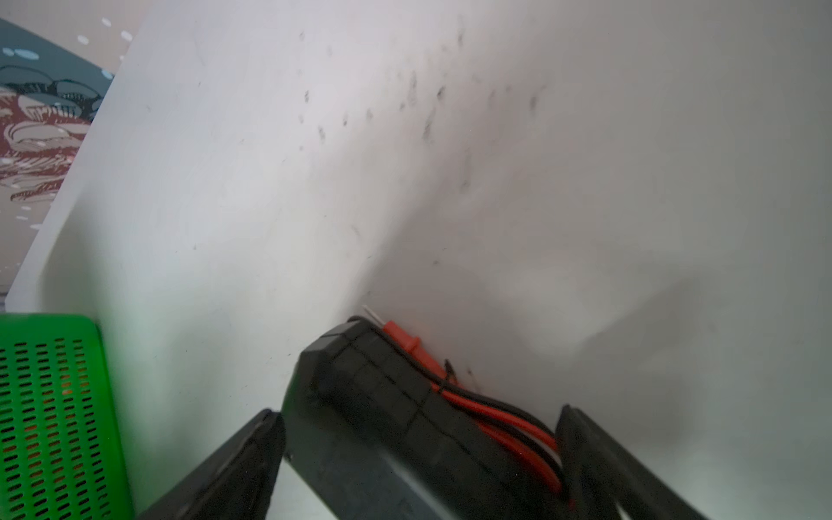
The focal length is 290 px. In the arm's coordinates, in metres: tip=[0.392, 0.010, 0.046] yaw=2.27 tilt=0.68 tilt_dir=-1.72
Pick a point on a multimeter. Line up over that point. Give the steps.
Multimeter: at (381, 405)
Spot straight below the gripper: (421, 421)
Offset right in the picture: about -0.013 m
Offset up in the picture: about 0.005 m
Picture right, in the arm's axes = (cos(yaw), sin(yaw)) = (cos(2.27), sin(2.27)) = (-0.644, 0.765)
Picture up, in the arm's axes = (-sin(yaw), cos(yaw)) = (-0.765, -0.644)
Move = offset right * picture right + offset up * picture up = -0.013 * (-0.644, 0.765) + 0.005 * (-0.765, -0.644) = (0.005, -0.013) m
Goal = tip + move = (0.392, 0.010) + (0.005, -0.013) = (0.397, -0.003) m
Length of the move = sqrt(0.005^2 + (-0.013)^2) = 0.014 m
Already lined up (within 0.02 m)? 0.014 < 0.02, so yes
